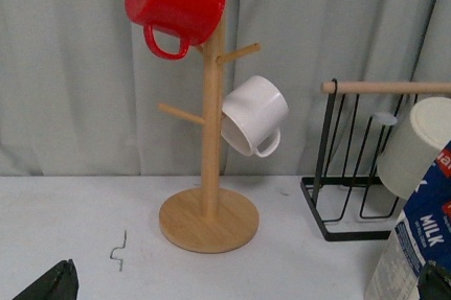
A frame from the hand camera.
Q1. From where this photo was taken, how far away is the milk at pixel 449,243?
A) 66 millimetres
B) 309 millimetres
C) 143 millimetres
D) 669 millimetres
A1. B)

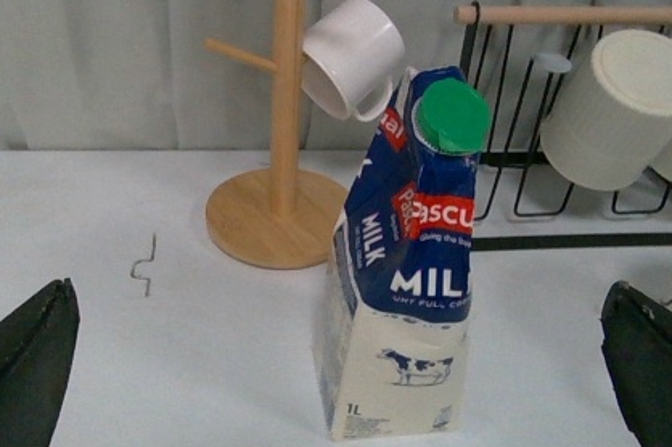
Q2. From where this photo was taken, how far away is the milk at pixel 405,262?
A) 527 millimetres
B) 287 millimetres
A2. B)

